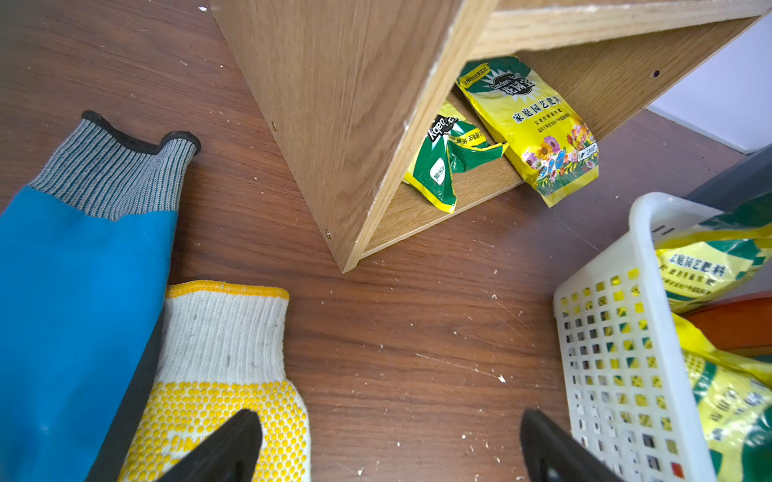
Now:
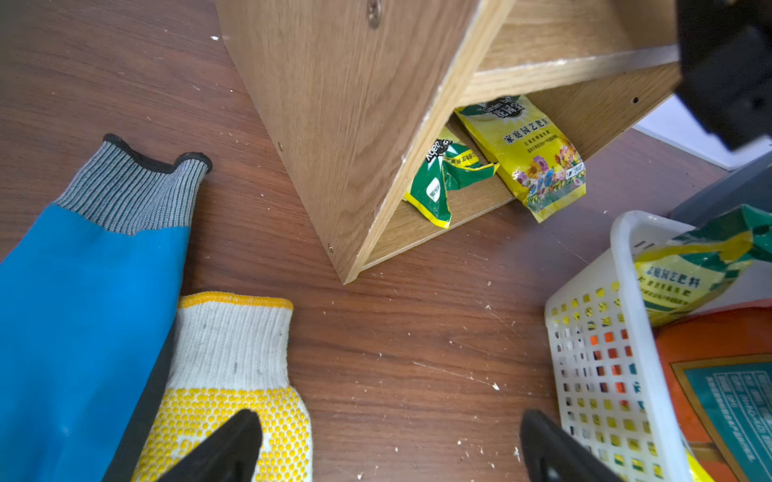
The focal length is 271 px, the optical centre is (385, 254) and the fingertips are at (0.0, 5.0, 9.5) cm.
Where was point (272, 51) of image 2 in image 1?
[260, 14]
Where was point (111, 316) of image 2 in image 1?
[93, 307]
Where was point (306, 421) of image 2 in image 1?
[304, 416]
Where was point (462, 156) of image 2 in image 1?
[469, 136]
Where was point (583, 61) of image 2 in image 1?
[616, 9]
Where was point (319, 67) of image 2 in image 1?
[310, 26]
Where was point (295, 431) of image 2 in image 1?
[291, 426]
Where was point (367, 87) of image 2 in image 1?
[363, 41]
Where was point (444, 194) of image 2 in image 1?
[449, 176]
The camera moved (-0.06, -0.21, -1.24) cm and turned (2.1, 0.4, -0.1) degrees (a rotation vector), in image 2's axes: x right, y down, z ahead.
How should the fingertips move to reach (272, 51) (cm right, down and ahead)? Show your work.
In image 1: (260, 14)
Lens distortion: small
Without the rotation = (260, 14) rotated by (-2.1, -0.4, 0.1) degrees = (262, 30)
Shift in y = 30 - 51 = -21 px
Pixels from centre = 30 - 254 = -224 px
Depth = (focal length * move down - pixels from centre * move ahead) / shift = (271 * (-0.21) - (-224) * (-1.24)) / (-21) = (-56.91 - 277.76) / (-21) = -334.67 / (-21) = 15.9 cm
Right of the camera ~ -6.7 cm
Down from the camera ~ -11.2 cm
Offset = (right, down, depth) - fingertips = (-6.7, -11.2, 15.9) - (0.0, 5.0, 9.5) = (-6.7, -16.2, 6.4) cm
Between the fingers? no
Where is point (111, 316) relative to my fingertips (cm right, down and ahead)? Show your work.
In image 1: (93, 307)
Lens distortion: small
Without the rotation = (93, 307) rotated by (-2.1, -0.4, 0.1) degrees = (86, 317)
Shift in x = 86 - 111 = -25 px
Pixels from centre = 86 - 385 = -299 px
Depth = (focal length * move right - pixels from centre * move ahead) / shift = (271 * (-0.06) - (-299) * (-1.24)) / (-25) = (-16.26 - 370.76) / (-25) = -387.02 / (-25) = 15.5 cm
Right of the camera ~ -15.8 cm
Down from the camera ~ 3.3 cm
Offset = (right, down, depth) - fingertips = (-15.8, 3.3, 15.5) - (0.0, 5.0, 9.5) = (-15.8, -1.7, 6.0) cm
Between the fingers? no
